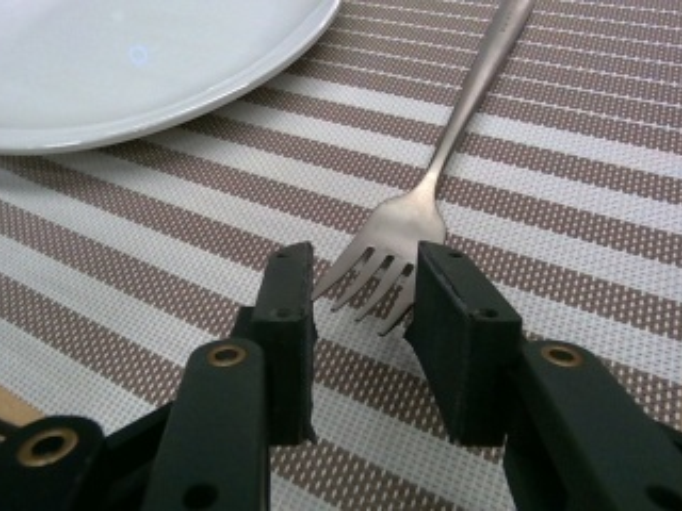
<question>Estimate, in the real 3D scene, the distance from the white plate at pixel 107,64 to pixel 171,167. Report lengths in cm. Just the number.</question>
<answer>8.0</answer>
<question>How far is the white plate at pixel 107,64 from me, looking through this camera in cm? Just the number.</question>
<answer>20.4</answer>
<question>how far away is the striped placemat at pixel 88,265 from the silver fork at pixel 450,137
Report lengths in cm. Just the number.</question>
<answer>12.3</answer>
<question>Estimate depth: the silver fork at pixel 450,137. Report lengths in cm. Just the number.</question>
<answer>15.3</answer>
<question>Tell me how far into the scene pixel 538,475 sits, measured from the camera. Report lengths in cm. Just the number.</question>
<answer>6.5</answer>
